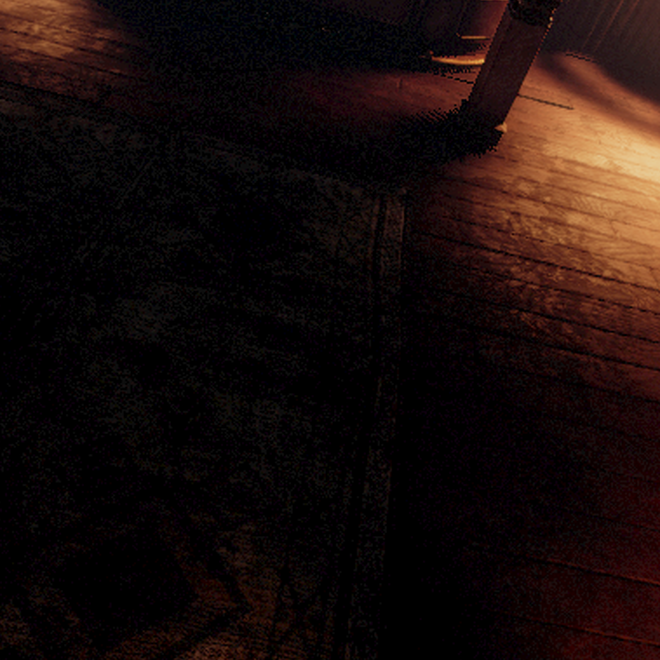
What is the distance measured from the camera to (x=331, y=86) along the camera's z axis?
4.74 m

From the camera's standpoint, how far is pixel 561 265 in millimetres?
3802

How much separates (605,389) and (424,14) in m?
3.83

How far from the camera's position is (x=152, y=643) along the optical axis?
2.01 m

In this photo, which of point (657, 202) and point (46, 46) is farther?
point (657, 202)

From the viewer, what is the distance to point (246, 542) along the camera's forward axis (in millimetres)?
2259

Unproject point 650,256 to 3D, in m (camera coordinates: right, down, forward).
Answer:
(2.40, -0.57, 4.08)

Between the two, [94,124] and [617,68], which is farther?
[617,68]

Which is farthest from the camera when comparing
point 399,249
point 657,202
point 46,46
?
point 657,202

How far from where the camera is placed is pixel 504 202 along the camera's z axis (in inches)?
163

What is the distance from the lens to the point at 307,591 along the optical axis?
2200mm

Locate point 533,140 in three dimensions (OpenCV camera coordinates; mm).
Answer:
(1853, -1746, 4862)

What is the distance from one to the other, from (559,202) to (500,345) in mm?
1753

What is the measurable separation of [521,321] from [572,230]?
3.88 ft

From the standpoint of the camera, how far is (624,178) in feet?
15.6

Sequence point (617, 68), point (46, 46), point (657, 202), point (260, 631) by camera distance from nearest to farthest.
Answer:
point (260, 631) → point (46, 46) → point (657, 202) → point (617, 68)

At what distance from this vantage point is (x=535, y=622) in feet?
7.68

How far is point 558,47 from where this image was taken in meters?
6.41

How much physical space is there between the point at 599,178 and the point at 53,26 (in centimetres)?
479

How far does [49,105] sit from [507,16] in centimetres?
335

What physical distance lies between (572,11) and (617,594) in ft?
20.5

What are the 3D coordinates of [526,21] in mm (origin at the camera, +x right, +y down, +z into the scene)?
(1438, -2260, 3814)
